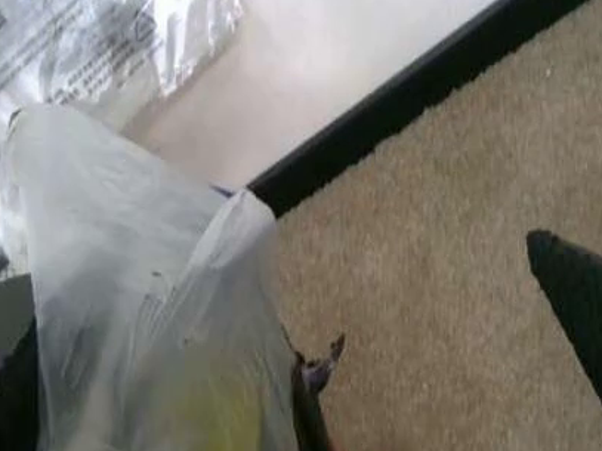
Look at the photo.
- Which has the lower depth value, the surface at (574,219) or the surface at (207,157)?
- the surface at (574,219)
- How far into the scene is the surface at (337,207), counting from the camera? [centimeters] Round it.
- 53 cm
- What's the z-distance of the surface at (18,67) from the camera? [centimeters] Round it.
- 35 cm
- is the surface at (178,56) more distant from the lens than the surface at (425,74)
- no
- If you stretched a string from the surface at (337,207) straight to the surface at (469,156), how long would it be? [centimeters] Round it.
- 14 cm
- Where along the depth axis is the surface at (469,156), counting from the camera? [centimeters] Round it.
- 48 cm
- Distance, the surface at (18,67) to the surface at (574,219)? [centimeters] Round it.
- 45 cm
